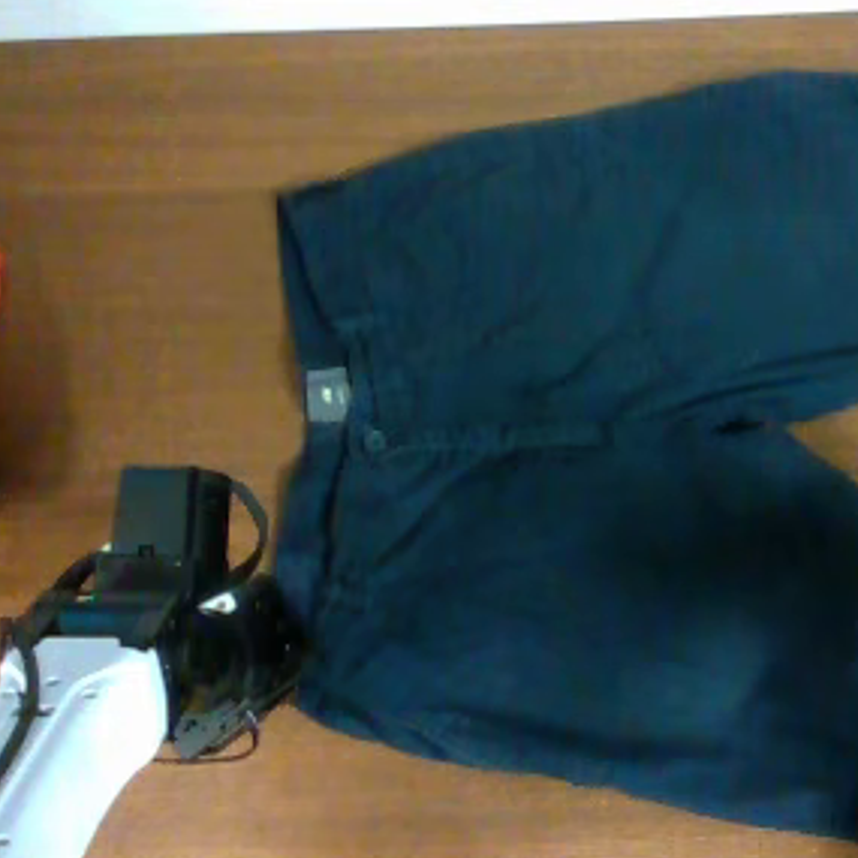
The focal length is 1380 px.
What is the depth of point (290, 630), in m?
0.803
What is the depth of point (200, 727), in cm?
79.8
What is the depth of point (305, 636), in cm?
80.1
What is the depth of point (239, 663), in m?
0.750
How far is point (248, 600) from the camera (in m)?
0.811
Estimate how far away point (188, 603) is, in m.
0.663
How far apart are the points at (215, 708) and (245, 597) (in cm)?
8.0
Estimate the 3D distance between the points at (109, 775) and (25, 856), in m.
0.089
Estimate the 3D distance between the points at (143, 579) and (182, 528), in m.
0.032
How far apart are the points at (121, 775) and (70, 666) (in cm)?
5.1
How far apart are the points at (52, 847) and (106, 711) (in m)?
0.070
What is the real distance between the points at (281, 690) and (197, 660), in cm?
16.0
